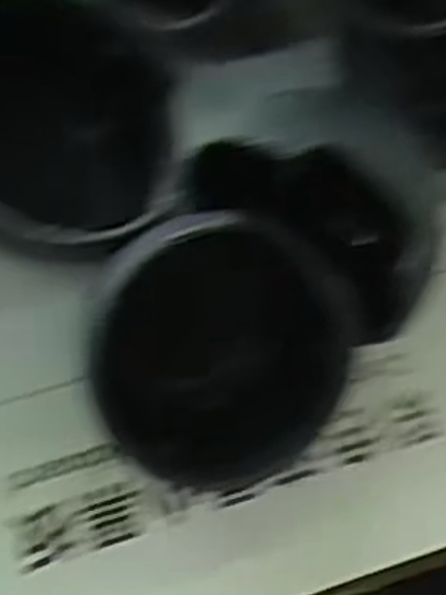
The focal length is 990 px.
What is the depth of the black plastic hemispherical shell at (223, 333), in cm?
22.2
